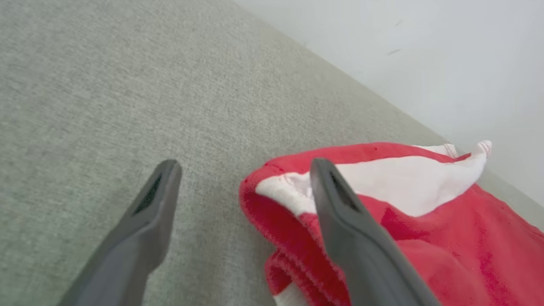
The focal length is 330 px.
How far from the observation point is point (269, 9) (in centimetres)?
46.9

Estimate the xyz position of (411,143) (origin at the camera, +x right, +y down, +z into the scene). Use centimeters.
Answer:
(13.2, -1.0, 32.2)

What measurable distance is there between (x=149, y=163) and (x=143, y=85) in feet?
0.148

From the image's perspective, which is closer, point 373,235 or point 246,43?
point 373,235

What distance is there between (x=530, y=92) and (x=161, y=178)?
0.692 m

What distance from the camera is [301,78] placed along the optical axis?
26.3 cm

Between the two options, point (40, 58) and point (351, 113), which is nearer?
point (40, 58)

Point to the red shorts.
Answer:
(478, 263)

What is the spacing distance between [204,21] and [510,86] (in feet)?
1.863

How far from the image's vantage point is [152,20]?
19.1 cm

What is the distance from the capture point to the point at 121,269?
64 millimetres

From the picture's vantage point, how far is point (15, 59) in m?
0.124

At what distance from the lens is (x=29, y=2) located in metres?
0.144

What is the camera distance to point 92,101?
0.136 metres

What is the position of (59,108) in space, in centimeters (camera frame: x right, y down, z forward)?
(-8.7, -1.8, 12.5)

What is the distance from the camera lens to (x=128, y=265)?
0.066 meters

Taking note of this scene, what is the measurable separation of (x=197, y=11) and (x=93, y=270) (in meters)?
0.209

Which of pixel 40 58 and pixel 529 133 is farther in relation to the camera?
pixel 529 133
